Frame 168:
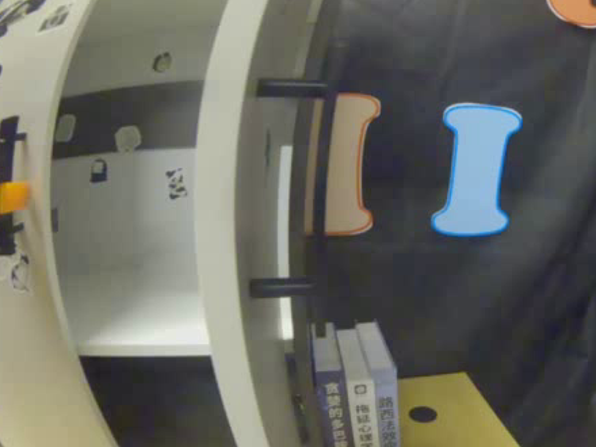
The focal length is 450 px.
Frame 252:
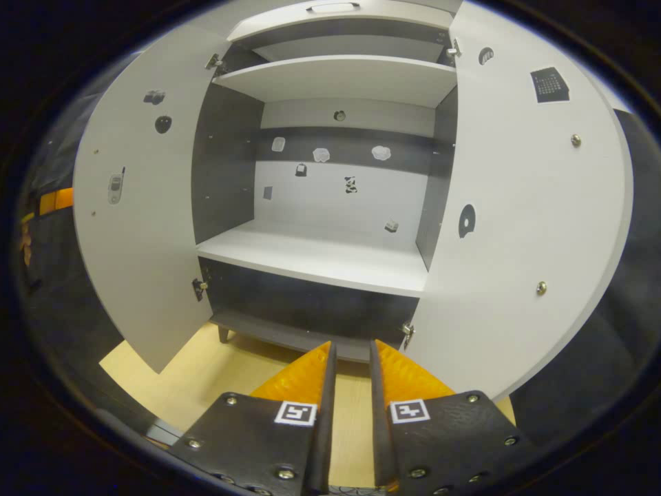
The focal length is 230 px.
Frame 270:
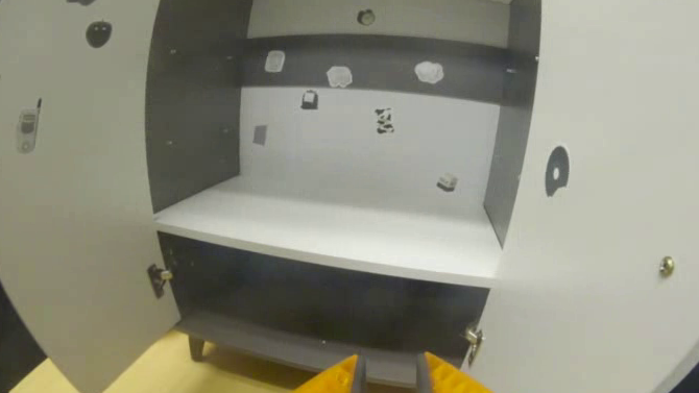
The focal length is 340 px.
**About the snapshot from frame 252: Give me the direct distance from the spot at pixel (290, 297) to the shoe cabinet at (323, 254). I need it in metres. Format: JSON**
{"answer_m": 0.177}

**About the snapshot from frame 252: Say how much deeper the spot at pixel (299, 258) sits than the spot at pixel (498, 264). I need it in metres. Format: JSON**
{"answer_m": 0.287}

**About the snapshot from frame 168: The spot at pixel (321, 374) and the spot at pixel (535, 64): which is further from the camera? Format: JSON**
{"answer": "spot at pixel (535, 64)"}

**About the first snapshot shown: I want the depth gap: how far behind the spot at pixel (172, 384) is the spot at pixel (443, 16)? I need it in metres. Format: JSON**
{"answer_m": 0.171}

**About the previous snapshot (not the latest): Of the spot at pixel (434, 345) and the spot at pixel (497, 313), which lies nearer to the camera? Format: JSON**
{"answer": "spot at pixel (497, 313)"}

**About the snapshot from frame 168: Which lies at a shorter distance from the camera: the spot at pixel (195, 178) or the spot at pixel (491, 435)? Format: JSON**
{"answer": "spot at pixel (195, 178)"}

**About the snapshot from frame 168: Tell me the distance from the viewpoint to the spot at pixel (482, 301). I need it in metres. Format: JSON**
{"answer_m": 0.882}

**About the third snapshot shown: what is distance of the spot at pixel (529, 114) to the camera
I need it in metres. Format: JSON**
{"answer_m": 0.314}

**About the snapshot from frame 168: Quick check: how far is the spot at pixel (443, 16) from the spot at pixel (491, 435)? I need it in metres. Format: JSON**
{"answer_m": 0.955}

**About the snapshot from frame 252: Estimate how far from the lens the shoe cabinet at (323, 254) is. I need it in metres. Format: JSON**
{"answer_m": 0.444}

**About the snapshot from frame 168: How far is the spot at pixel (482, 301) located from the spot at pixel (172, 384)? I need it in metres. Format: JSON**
{"answer_m": 0.682}

